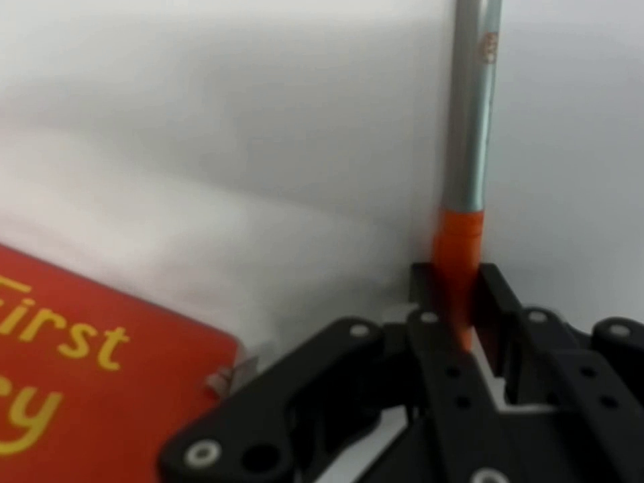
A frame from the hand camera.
Out of the orange cap @ (459,249) and point (197,425), which is closer in?
a) point (197,425) b) the orange cap @ (459,249)
Answer: a) point (197,425)
Out of point (327,241) and point (486,447), which is closer in?
a) point (486,447) b) point (327,241)
Answer: a) point (486,447)
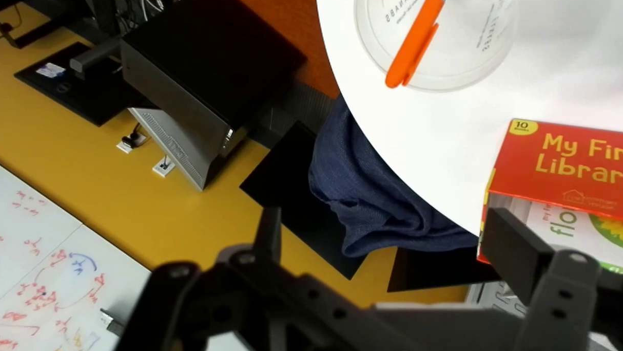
Out of the marker @ (415,41) and point (395,287), which is closer in?
a) point (395,287) b) the marker @ (415,41)
Answer: b) the marker @ (415,41)
Out of point (217,297) and the cup @ (474,56), which is closer in?
a) point (217,297) b) the cup @ (474,56)
Answer: a) point (217,297)
